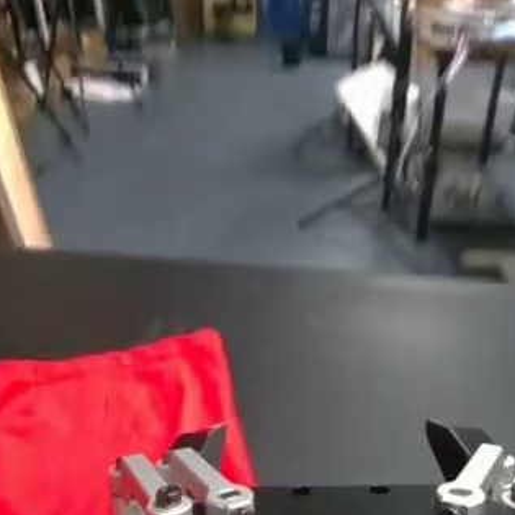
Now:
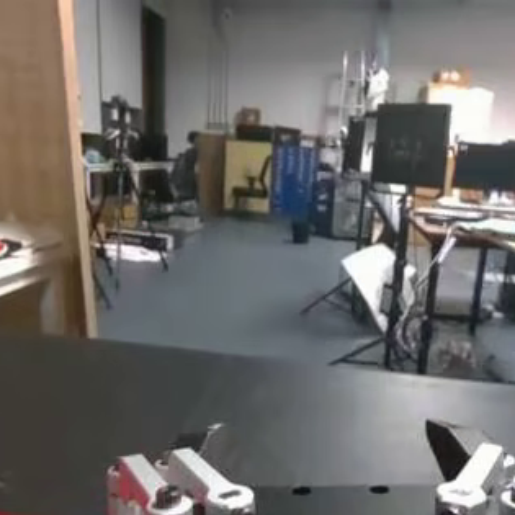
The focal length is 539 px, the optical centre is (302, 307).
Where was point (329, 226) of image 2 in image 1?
[324, 42]
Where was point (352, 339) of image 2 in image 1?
[347, 179]
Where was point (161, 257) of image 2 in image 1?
[134, 93]
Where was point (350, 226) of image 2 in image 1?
[346, 42]
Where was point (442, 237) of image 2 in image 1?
[451, 51]
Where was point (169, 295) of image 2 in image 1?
[145, 137]
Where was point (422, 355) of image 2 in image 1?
[426, 195]
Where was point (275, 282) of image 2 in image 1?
[263, 114]
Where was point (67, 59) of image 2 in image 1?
out of view
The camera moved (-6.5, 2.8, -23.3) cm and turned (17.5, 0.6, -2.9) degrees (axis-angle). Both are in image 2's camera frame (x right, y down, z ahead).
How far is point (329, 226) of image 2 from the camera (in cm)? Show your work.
Same point in image 1: (324, 42)
Lens distortion: small
With the camera's turn undone = (324, 42) rotated by (-17.5, -0.6, 2.9) degrees = (325, 226)
Disparity in x = 325 − 329 = -4 px, too small to triangulate
Depth by eye ≈ 659.2 cm
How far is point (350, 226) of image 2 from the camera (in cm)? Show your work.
Same point in image 1: (346, 42)
Lens distortion: small
With the camera's turn undone = (346, 42) rotated by (-17.5, -0.6, 2.9) degrees = (345, 227)
Disparity in x = 345 − 350 = -5 px, too small to triangulate
Depth by eye ≈ 646.6 cm
